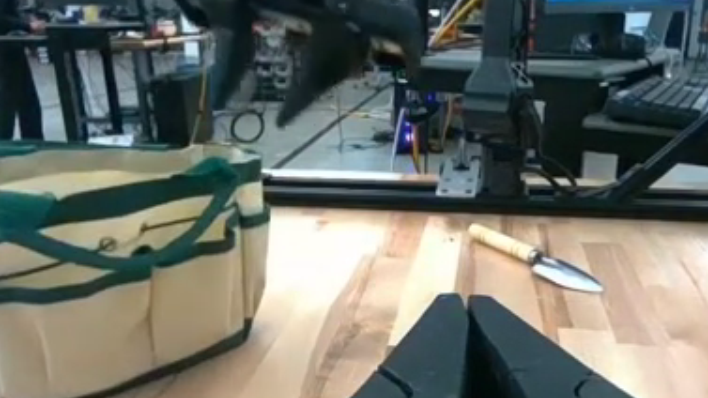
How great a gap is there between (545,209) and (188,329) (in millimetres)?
433

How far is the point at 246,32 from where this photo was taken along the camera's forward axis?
416 millimetres

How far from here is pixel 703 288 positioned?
49.8cm

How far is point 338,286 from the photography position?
20.82 inches

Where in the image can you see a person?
(2, 29)

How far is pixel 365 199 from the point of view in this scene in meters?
0.713

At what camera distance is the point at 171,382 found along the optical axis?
1.369 ft

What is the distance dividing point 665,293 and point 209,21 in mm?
419

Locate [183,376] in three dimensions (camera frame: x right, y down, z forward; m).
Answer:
(-0.115, 0.121, 0.424)

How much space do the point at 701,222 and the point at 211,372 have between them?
1.792 ft

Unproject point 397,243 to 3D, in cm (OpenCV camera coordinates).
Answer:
(4.4, 4.4, 60.4)

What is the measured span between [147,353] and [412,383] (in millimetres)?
362

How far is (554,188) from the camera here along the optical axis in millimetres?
719

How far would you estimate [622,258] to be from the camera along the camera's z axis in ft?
1.820

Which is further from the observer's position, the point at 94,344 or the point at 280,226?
the point at 280,226

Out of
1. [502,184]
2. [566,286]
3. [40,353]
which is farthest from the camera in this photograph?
[502,184]

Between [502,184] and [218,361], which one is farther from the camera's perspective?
[502,184]

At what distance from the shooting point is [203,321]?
413 millimetres
